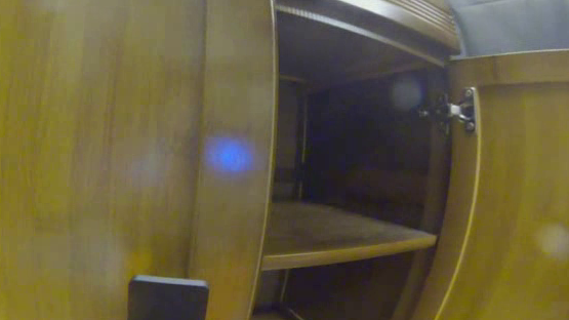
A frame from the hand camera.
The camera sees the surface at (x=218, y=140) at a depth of 15.6cm.
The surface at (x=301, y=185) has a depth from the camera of 67.2cm.
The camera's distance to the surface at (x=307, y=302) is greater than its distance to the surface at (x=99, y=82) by 46.0cm.
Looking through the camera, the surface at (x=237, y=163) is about 15.9cm away.
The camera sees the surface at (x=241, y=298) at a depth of 16.0cm.
